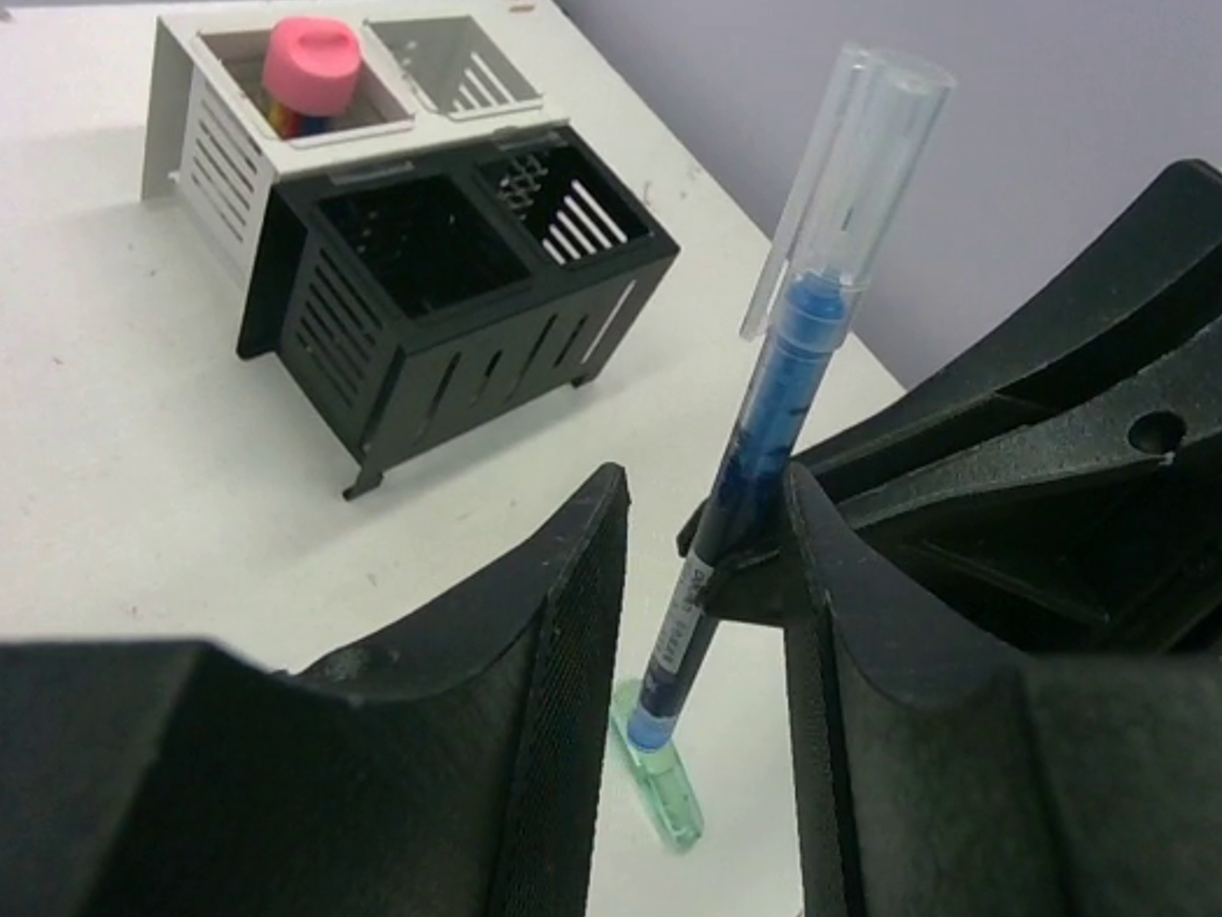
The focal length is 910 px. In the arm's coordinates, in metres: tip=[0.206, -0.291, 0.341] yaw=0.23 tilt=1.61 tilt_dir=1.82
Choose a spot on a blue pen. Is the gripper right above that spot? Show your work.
Blue pen: pixel (882, 101)
Going straight down, the gripper lands at: (694, 528)
Offset right in the image ≈ -0.011 m, after correcting for the viewing angle (in raw pixels, the point is right of the landing spot)
Offset up in the image ≈ 0.015 m
Image right, in the arm's axes = (cos(yaw), sin(yaw)) = (cos(0.23), sin(0.23)) = (0.974, 0.228)
Image up, in the arm's axes = (-sin(yaw), cos(yaw)) = (-0.228, 0.974)
Move = offset right × image right + offset up × image up = -0.011 × (0.974, 0.228) + 0.015 × (-0.228, 0.974) = (-0.014, 0.012) m
Target = tip + move = (0.206, -0.291) + (-0.014, 0.012) = (0.192, -0.279) m
Distance to move = √((-0.014)² + 0.012²) = 0.018 m
Lined up (within 0.02 m)? 0.018 < 0.02, so yes
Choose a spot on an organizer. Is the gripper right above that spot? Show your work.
Organizer: pixel (395, 325)
Going straight down, the gripper lands at: (694, 528)
Offset right in the image ≈ -0.055 m
Offset up in the image ≈ 0.207 m
Image right, in the arm's axes = (cos(yaw), sin(yaw)) = (cos(0.23), sin(0.23)) = (0.974, 0.228)
Image up, in the arm's axes = (-sin(yaw), cos(yaw)) = (-0.228, 0.974)
Move = offset right × image right + offset up × image up = -0.055 × (0.974, 0.228) + 0.207 × (-0.228, 0.974) = (-0.101, 0.189) m
Target = tip + move = (0.206, -0.291) + (-0.101, 0.189) = (0.105, -0.102) m
Distance to move = √((-0.101)² + 0.189²) = 0.214 m
Lined up (within 0.02 m)? 0.214 ≥ 0.02, so no
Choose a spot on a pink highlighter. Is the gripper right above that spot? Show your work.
Pink highlighter: pixel (313, 66)
Going straight down, the gripper lands at: (694, 528)
Offset right in the image ≈ -0.134 m
Offset up in the image ≈ 0.331 m
Image right, in the arm's axes = (cos(yaw), sin(yaw)) = (cos(0.23), sin(0.23)) = (0.974, 0.228)
Image up, in the arm's axes = (-sin(yaw), cos(yaw)) = (-0.228, 0.974)
Move = offset right × image right + offset up × image up = -0.134 × (0.974, 0.228) + 0.331 × (-0.228, 0.974) = (-0.206, 0.292) m
Target = tip + move = (0.206, -0.291) + (-0.206, 0.292) = (0.000, 0.001) m
Distance to move = √((-0.206)² + 0.292²) = 0.357 m
Lined up (within 0.02 m)? 0.357 ≥ 0.02, so no
